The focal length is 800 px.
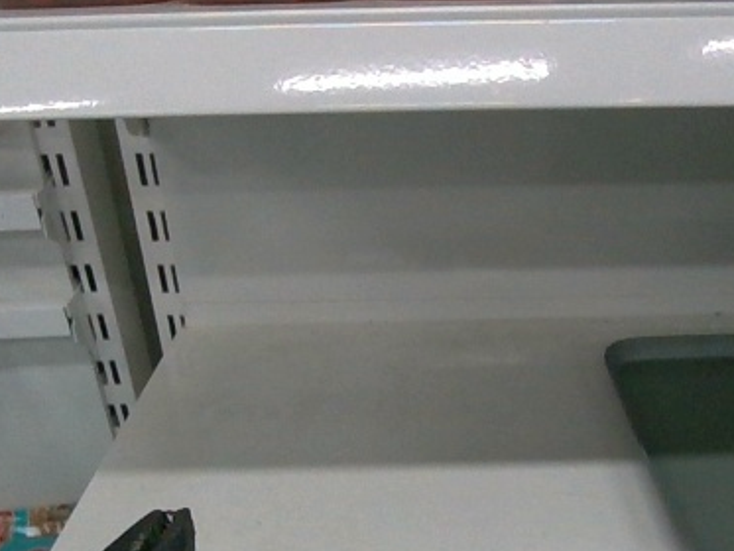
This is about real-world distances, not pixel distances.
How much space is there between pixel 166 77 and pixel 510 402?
385 mm

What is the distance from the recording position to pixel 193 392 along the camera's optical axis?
61.3 centimetres

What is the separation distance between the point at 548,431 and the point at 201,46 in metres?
0.372

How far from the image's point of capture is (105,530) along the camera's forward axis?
0.478m

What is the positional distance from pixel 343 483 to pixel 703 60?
345 mm

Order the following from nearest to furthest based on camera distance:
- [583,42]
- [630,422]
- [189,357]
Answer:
1. [583,42]
2. [630,422]
3. [189,357]

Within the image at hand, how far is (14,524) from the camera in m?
0.791

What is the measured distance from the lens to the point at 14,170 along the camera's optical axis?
2.188ft

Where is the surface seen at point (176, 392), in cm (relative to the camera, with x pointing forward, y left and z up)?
(61.4, 14.4, -9.0)

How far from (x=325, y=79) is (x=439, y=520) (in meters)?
0.293

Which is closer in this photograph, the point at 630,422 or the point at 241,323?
the point at 630,422

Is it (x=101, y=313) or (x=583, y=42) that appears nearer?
(x=583, y=42)

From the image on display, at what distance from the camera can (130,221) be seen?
2.271 ft

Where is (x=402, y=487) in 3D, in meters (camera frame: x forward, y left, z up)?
(0.493, -0.022, -0.133)

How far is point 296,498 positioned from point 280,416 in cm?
9.8

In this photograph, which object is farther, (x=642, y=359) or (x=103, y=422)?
(x=103, y=422)

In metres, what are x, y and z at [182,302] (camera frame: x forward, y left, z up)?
(0.701, 0.157, -0.024)

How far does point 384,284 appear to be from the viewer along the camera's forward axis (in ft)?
2.266

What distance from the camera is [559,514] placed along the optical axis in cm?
45.7

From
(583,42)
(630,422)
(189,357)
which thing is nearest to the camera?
(583,42)

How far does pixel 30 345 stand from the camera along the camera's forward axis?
72.5 centimetres

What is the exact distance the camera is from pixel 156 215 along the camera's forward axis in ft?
2.205

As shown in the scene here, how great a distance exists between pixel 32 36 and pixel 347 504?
1.045 feet
